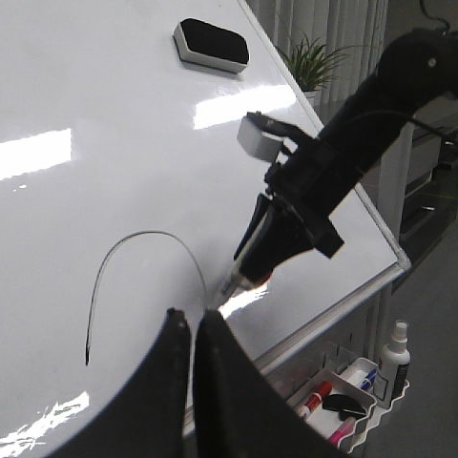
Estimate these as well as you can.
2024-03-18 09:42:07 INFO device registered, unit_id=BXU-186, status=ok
<question>distance the spray bottle @ <393, 358> and the black eraser @ <212, 43>
Measure in cm.</question>
<answer>51.6 cm.</answer>
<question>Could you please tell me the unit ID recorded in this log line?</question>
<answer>The unit ID is BXU-186.</answer>
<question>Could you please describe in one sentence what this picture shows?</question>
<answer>A black robotic hand is at a glossy whiteboard with a curved line drawn on it, with an eraser on the board and a tray of markers and a bottle below.</answer>
<question>Compute the depth of the spray bottle @ <393, 358> in camera coordinates. Measure in cm.</question>
<answer>68.1 cm.</answer>
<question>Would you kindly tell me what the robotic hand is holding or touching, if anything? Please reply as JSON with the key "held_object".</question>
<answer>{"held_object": "a marker-like object with a white body"}</answer>
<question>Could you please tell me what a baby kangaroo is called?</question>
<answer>A baby kangaroo is called a joey.</answer>
<question>Could you tell me the width of the black eraser @ <212, 43>, in cm?</question>
<answer>6.3 cm.</answer>
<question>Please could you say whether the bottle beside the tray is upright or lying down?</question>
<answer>Standing upright</answer>
